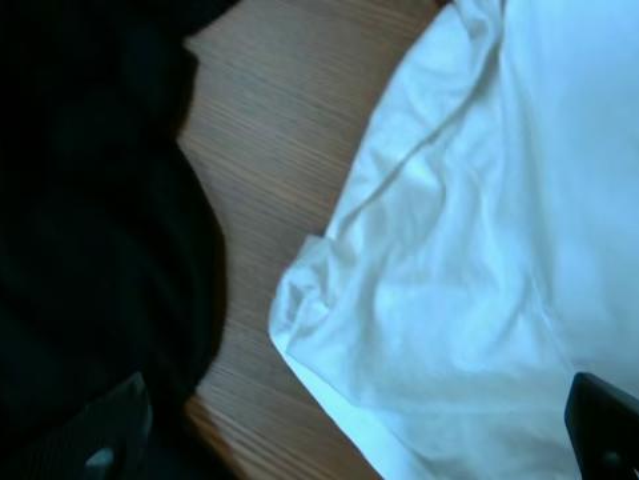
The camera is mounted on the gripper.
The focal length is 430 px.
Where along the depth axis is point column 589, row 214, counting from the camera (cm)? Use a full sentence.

In camera coordinates, point column 589, row 214 has a depth of 20 cm.

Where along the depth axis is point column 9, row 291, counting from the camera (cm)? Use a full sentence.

In camera coordinates, point column 9, row 291 has a depth of 26 cm.

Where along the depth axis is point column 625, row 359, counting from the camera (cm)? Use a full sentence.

In camera coordinates, point column 625, row 359 has a depth of 20 cm.

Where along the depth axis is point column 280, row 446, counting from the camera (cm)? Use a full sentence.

In camera coordinates, point column 280, row 446 has a depth of 25 cm.

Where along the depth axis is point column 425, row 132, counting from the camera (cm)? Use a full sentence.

In camera coordinates, point column 425, row 132 has a depth of 22 cm.

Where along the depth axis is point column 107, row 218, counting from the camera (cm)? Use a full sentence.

In camera coordinates, point column 107, row 218 has a depth of 24 cm.

